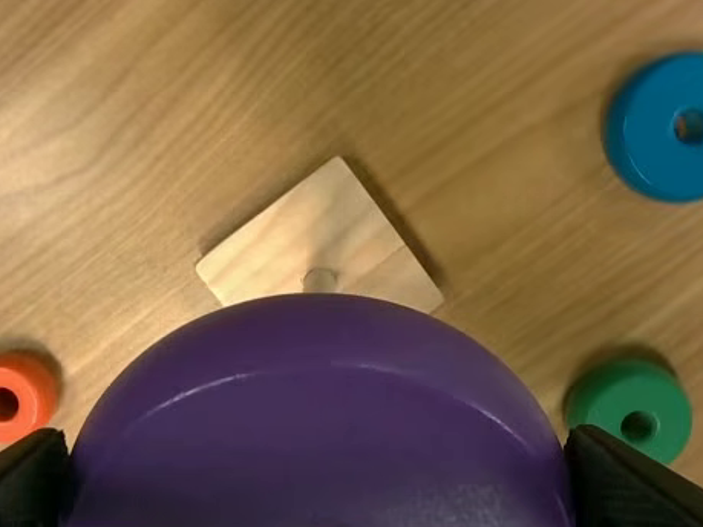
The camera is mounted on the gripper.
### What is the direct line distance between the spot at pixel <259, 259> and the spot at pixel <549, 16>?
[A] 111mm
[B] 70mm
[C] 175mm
C

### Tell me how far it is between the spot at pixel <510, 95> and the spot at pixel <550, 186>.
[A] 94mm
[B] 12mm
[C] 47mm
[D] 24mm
C

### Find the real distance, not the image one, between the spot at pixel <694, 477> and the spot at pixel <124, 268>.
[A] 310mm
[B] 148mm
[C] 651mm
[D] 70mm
A

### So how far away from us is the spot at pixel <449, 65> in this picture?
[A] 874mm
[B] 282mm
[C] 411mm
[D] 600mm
B

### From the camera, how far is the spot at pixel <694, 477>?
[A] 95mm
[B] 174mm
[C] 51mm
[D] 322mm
D

